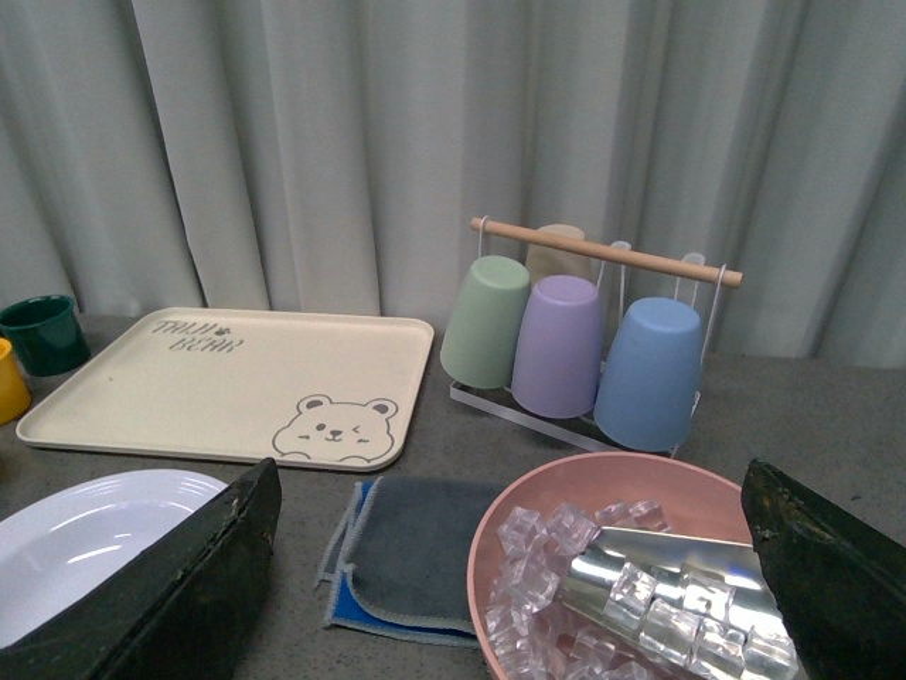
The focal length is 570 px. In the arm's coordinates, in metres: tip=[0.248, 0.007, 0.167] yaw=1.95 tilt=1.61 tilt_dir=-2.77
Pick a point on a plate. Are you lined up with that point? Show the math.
Plate: pixel (85, 546)
Going straight down, the gripper lands: below the picture
Error right in the picture ≈ -0.290 m
Error up in the picture ≈ 0.221 m
Picture right, in the arm's axes = (cos(yaw), sin(yaw)) = (cos(1.95), sin(1.95)) = (-0.370, 0.929)
Picture up, in the arm's axes = (-sin(yaw), cos(yaw)) = (-0.929, -0.370)
Move = error right × picture right + error up × picture up = -0.290 × (-0.370, 0.929) + 0.221 × (-0.929, -0.370) = (-0.098, -0.351) m
Target = tip + move = (0.248, 0.007) + (-0.098, -0.351) = (0.150, -0.344) m
Length of the move = √((-0.098)² + (-0.351)²) = 0.364 m
Lined up (within 0.02 m)? 0.364 ≥ 0.02, so no
